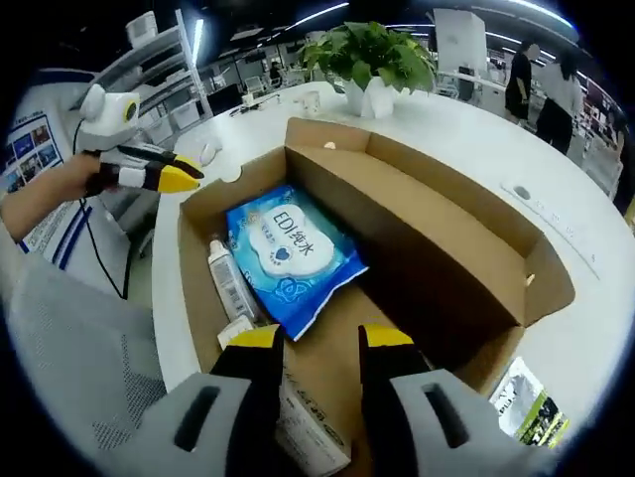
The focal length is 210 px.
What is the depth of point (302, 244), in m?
0.212
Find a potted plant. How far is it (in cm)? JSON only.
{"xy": [375, 60], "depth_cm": 35.8}
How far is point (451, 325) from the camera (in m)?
0.118
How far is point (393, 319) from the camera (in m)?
0.168
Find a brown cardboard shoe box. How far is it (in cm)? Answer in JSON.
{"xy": [463, 273], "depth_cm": 9.9}
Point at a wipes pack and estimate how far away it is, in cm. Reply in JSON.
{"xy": [292, 253], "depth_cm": 20.6}
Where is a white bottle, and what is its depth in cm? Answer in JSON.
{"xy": [236, 298], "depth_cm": 17.7}
